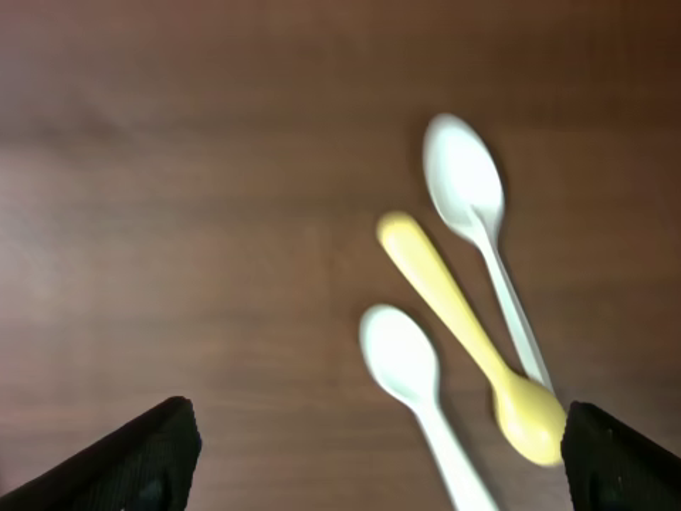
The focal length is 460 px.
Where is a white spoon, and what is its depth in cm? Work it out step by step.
Position in the image: (460, 169)
Endpoints: (441, 115), (527, 373)
Size in pixels = sqrt((527 - 441)**2 + (373 - 115)**2) = 272 px
Actual size ~ 14.8 cm
Distance = focal length * actual size / size in pixels = 460 * 14.8 / 272 = 25.0 cm
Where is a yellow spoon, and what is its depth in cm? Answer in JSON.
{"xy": [529, 410], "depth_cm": 24.1}
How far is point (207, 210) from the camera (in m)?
0.24
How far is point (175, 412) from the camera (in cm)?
8.5
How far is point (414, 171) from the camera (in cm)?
25.0
